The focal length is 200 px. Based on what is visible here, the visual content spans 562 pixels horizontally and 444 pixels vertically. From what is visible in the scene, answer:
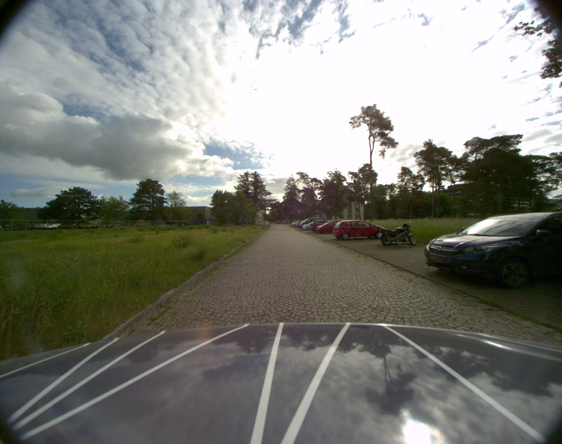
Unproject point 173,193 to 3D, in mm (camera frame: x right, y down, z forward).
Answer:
(-42204, -12026, 76442)

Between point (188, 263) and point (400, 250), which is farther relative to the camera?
point (400, 250)

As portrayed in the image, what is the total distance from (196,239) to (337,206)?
191ft

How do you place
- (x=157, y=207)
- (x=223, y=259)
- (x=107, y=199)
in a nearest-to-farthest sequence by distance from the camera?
(x=223, y=259) → (x=157, y=207) → (x=107, y=199)

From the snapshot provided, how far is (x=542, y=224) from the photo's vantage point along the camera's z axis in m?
4.46

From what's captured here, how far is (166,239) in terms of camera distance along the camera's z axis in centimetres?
1843

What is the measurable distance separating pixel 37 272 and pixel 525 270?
11.3 metres

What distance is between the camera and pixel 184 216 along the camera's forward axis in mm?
79058

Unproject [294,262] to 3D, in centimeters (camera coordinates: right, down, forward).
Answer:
(48, 149, 772)

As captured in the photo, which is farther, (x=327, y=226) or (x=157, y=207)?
(x=157, y=207)

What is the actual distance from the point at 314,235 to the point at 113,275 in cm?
1792

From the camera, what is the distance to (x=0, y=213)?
76.2 m

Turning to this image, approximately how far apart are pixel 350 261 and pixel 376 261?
3.48 ft

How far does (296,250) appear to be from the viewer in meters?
10.5

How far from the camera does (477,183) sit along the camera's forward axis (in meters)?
47.0

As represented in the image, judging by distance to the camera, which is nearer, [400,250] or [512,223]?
[512,223]

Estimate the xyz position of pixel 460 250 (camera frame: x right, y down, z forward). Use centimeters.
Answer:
(419, 62, 463)

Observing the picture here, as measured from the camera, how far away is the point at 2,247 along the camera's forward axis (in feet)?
41.4

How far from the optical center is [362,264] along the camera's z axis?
7.31m

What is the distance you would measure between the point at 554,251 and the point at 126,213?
101 metres

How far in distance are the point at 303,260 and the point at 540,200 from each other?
117557 millimetres

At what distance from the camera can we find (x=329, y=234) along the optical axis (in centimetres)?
2191

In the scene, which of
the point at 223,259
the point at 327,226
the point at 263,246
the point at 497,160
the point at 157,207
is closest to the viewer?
the point at 223,259
